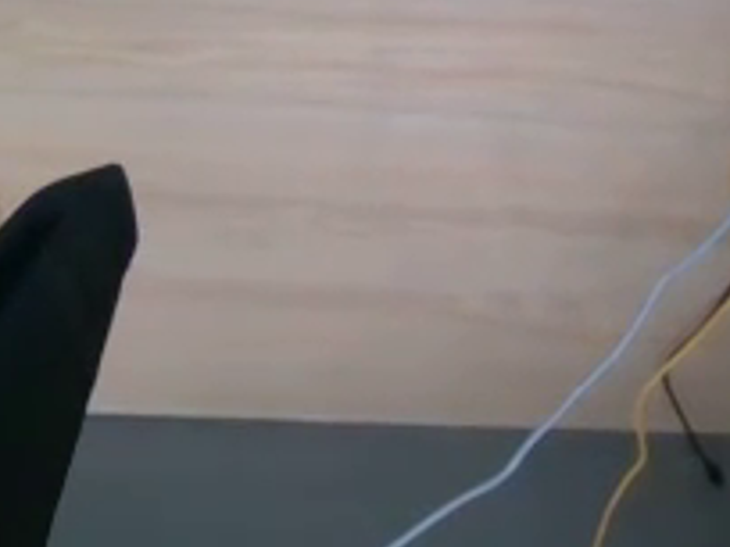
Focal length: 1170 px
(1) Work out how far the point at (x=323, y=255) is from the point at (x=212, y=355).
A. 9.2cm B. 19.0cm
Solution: B
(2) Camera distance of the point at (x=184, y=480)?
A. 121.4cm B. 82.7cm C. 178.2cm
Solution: A
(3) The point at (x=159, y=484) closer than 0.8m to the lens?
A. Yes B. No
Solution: B
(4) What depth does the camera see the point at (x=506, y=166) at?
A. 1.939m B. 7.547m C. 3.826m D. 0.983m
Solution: D
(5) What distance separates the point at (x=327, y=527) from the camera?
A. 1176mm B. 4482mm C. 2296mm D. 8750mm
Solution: A
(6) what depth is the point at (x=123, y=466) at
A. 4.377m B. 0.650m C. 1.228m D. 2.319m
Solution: C
